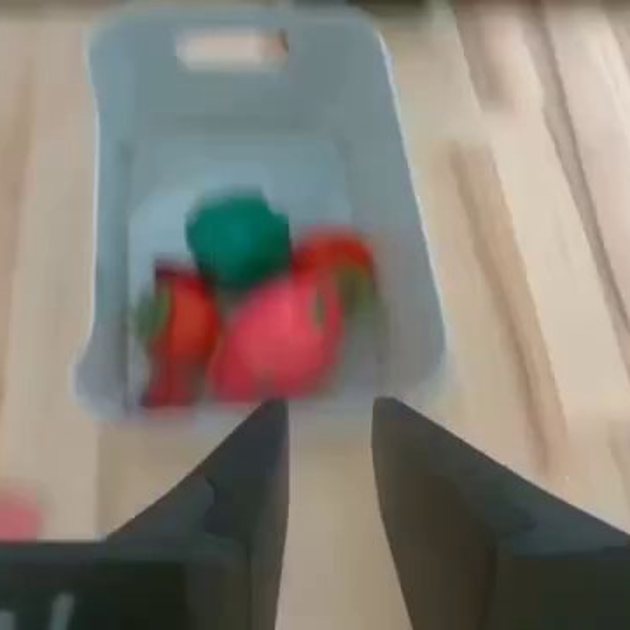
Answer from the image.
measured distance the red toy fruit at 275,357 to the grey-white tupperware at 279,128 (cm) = 16.3
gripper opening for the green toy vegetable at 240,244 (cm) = 4.5
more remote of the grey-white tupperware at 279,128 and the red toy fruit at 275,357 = grey-white tupperware
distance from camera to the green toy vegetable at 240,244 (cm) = 25.8
